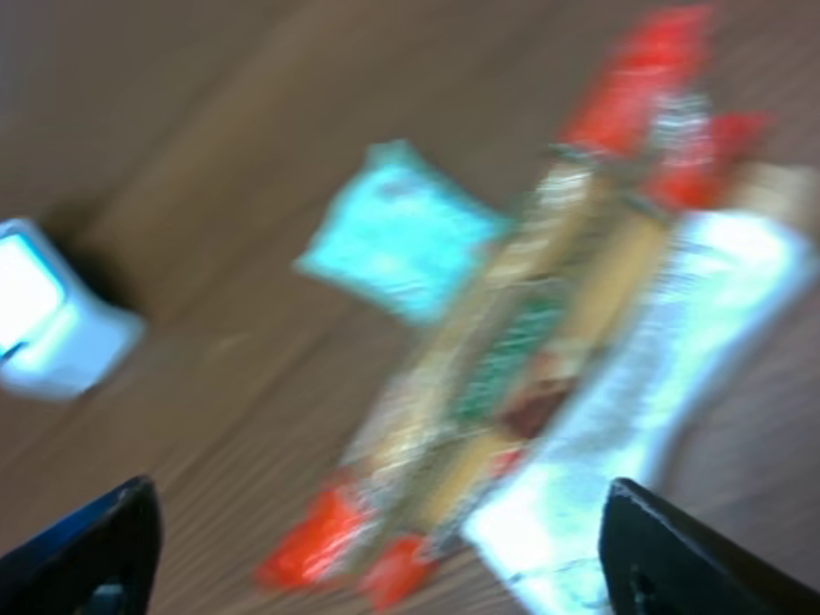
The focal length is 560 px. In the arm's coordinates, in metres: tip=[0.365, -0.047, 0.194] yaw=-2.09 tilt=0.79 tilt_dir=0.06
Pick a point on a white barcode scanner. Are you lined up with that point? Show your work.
White barcode scanner: pixel (40, 330)
Spot straight below the gripper: (573, 456)
Error right in the image: about -0.380 m
Error up in the image: about 0.082 m
Image right, in the arm's axes = (cos(yaw), sin(yaw)) = (cos(-2.09), sin(-2.09)) = (-0.496, -0.868)
Image up, in the arm's axes = (-sin(yaw), cos(yaw)) = (0.868, -0.496)
Move = error right * image right + error up * image up = -0.380 * (-0.496, -0.868) + 0.082 * (0.868, -0.496) = (0.260, 0.289) m
Goal = tip + move = (0.365, -0.047) + (0.260, 0.289) = (0.625, 0.242) m
Length of the move = sqrt(0.260^2 + 0.289^2) = 0.389 m
Lined up (within 0.02 m)? 0.389 >= 0.02, so no
